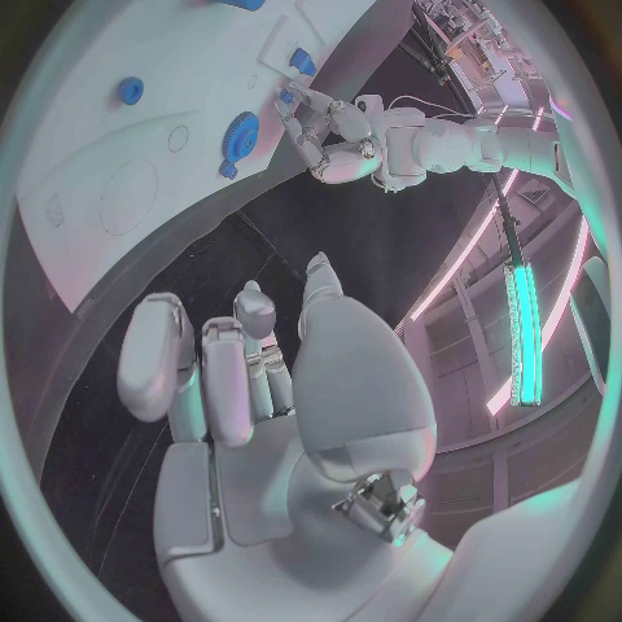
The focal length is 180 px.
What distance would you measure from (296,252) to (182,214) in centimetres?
84.3

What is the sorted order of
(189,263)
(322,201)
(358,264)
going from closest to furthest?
(189,263) < (322,201) < (358,264)

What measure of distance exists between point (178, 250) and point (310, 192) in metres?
0.764

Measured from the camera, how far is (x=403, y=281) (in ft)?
3.407

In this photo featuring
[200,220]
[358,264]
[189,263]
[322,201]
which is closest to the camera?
[200,220]

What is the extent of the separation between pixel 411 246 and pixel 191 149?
1093 mm

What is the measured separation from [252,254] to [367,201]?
2.158 feet

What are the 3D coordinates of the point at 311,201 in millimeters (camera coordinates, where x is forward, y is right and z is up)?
(860, 37, 464)

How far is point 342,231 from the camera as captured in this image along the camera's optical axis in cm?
93.6

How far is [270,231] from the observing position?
964mm

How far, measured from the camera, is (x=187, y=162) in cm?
13.7

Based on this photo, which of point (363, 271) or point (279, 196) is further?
point (363, 271)

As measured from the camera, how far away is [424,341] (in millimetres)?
2419

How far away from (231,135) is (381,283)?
1088 mm

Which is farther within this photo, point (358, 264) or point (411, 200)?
point (358, 264)

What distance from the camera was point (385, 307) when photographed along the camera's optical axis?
1.176 m

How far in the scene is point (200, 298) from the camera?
676 millimetres

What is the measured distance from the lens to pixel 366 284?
1.096m

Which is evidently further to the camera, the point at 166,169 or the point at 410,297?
the point at 410,297

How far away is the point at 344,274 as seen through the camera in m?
1.080

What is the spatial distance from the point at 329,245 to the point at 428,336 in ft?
8.914

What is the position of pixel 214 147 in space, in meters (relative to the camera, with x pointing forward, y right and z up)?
(0.158, -0.108, 0.157)

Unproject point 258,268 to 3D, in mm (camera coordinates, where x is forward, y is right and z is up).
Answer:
(908, -248, 178)
